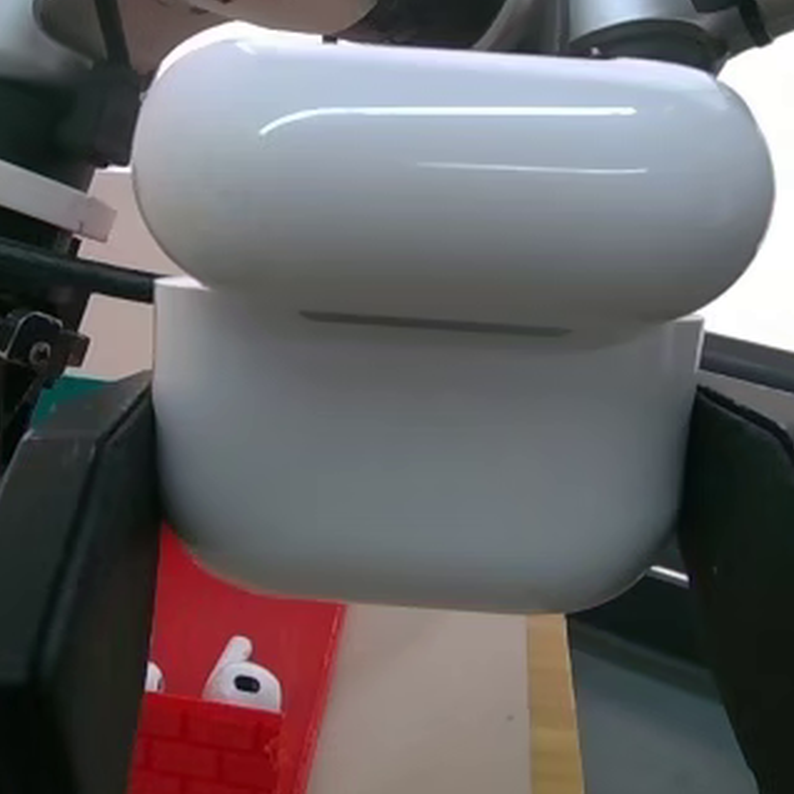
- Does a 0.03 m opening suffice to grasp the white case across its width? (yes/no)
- no
